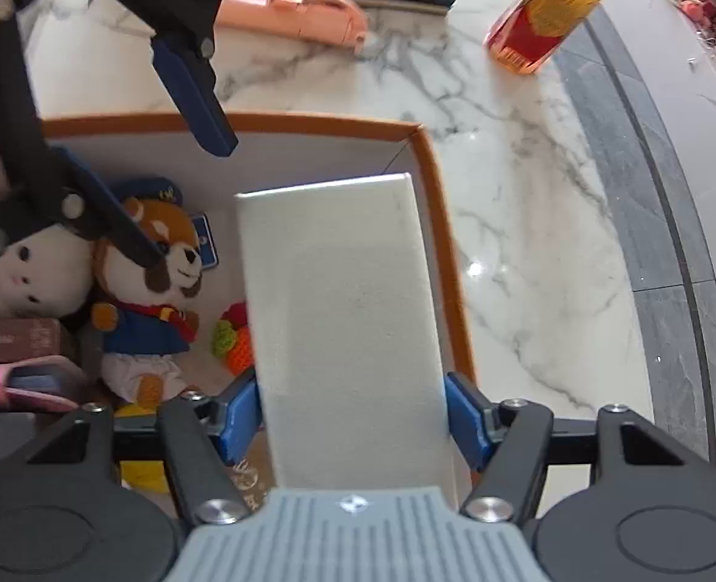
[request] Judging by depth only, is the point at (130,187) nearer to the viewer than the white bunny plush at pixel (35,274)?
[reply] nope
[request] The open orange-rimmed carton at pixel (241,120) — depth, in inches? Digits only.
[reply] 8.9
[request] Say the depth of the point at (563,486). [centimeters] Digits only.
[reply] 36.2
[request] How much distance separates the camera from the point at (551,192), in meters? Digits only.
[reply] 0.437
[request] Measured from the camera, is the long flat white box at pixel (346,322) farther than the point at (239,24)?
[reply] nope
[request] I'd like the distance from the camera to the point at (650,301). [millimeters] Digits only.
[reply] 1062
